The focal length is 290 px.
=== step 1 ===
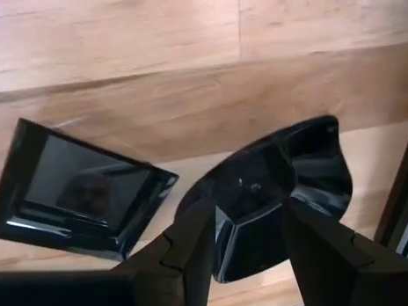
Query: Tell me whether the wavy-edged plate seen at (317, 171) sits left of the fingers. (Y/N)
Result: N
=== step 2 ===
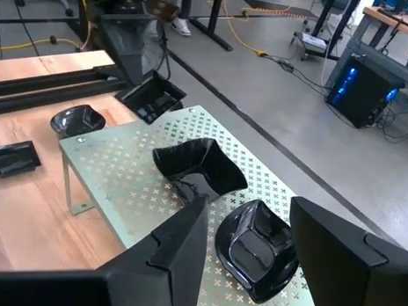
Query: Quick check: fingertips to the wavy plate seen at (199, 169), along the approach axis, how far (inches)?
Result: 8.8
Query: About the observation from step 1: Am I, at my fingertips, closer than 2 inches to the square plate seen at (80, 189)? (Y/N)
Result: N
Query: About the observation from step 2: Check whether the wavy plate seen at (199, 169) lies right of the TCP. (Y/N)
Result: N
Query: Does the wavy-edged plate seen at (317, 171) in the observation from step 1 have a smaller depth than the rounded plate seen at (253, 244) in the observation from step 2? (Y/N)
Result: Y
